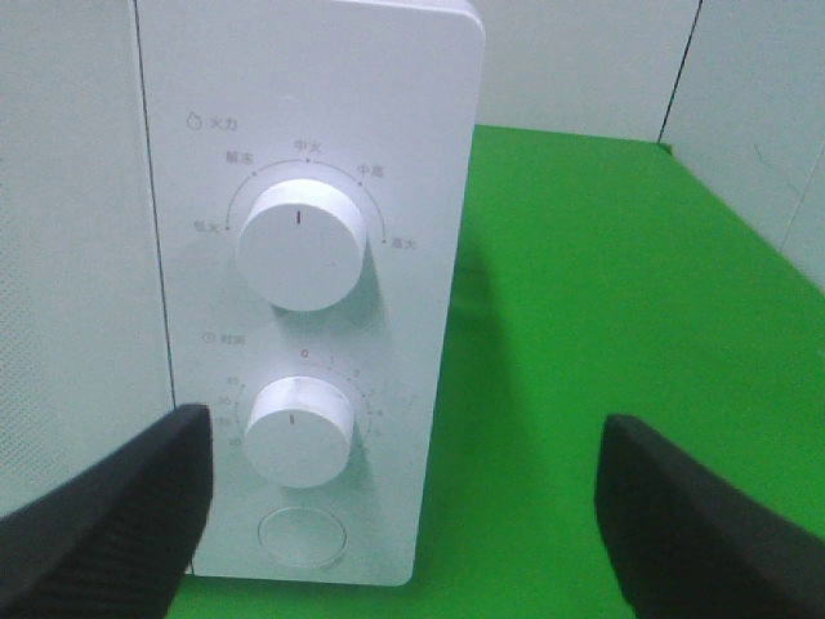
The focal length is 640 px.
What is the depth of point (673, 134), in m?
0.885
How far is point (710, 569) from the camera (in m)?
0.085
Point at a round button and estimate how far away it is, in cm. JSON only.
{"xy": [300, 535], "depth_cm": 25.5}
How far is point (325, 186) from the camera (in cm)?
18.8
